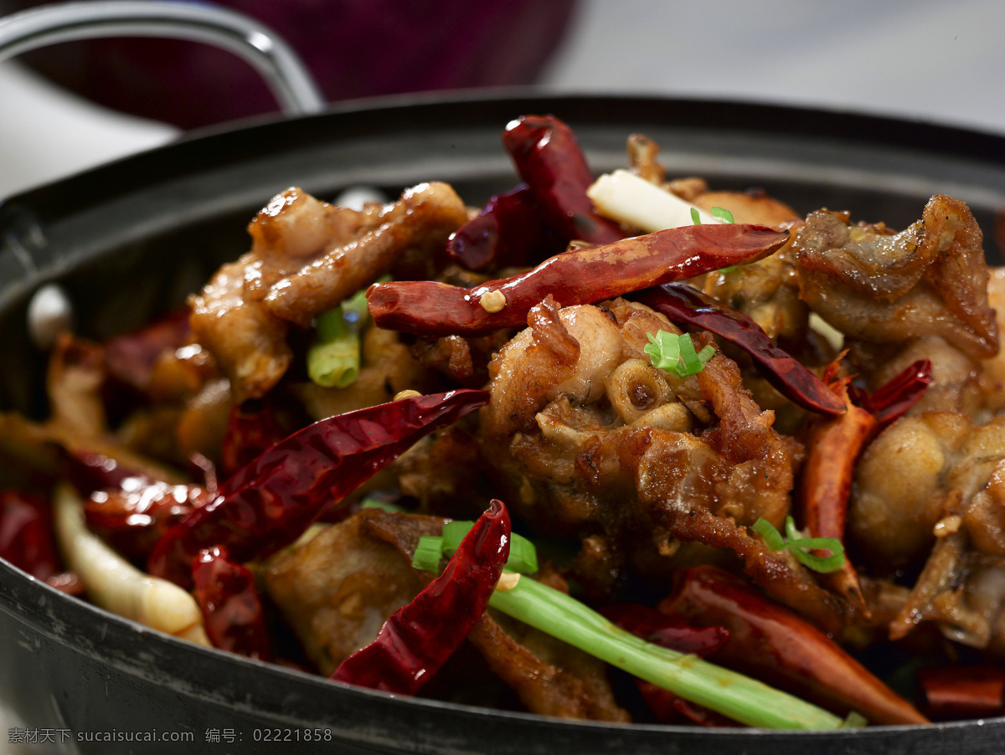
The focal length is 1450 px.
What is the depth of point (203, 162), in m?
0.312
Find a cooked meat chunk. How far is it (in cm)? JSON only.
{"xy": [630, 447], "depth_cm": 20.5}
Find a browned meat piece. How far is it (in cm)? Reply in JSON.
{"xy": [308, 274], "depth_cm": 23.2}
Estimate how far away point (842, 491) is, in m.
0.221
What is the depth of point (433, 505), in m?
0.232
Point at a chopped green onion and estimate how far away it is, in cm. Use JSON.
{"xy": [657, 662], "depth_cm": 21.0}
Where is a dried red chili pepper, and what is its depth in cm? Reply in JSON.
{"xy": [572, 281], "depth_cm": 21.6}
